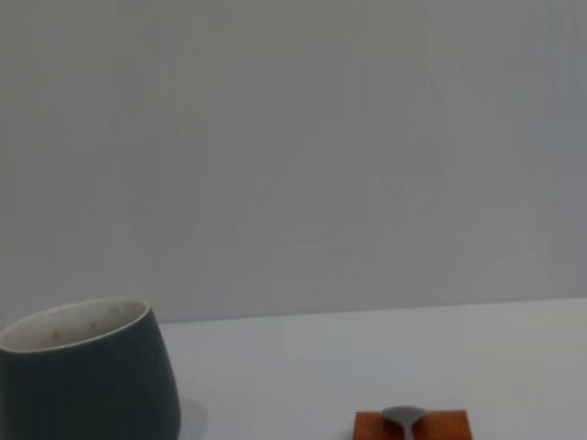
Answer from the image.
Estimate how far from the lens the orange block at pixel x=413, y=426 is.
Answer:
0.283 meters.
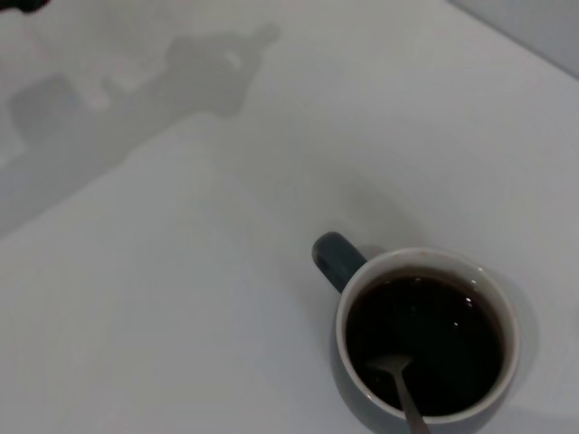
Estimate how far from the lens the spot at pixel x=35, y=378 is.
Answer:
0.342 meters.
